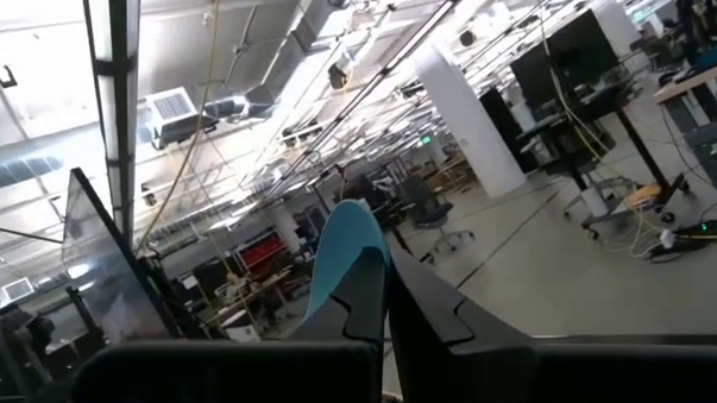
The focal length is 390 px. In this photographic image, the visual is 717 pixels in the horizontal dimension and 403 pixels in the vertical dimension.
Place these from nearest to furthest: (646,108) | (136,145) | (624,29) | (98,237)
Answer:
(98,237)
(136,145)
(646,108)
(624,29)

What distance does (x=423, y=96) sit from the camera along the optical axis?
587.2cm

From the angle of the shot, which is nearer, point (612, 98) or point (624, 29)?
point (612, 98)

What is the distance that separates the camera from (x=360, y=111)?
552.9 centimetres

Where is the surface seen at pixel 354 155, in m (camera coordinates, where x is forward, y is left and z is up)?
(5.667, 0.057, 0.678)

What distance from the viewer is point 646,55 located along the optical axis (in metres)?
3.554

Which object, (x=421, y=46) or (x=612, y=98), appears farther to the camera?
(x=421, y=46)

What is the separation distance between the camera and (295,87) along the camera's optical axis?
4343 mm

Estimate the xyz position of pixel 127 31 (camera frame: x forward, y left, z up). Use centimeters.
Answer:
(164.9, 100.7, 74.2)

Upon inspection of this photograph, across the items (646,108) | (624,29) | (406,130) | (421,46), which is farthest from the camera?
(406,130)

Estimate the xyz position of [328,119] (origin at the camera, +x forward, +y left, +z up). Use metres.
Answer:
(5.442, 0.422, 1.155)

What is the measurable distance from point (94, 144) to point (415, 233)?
3997 mm

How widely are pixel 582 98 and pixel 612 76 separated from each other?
9.79 inches

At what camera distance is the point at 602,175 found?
3.263 m

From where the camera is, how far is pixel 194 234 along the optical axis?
4.924 metres

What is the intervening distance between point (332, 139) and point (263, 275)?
6.918 ft

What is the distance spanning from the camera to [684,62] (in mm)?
2409

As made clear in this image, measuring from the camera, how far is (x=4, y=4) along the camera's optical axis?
1874mm

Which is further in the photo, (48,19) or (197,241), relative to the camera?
(197,241)

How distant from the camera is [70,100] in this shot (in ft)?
8.539

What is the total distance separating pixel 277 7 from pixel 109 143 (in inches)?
72.14

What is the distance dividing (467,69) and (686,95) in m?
3.340

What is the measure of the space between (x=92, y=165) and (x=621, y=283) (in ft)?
12.599
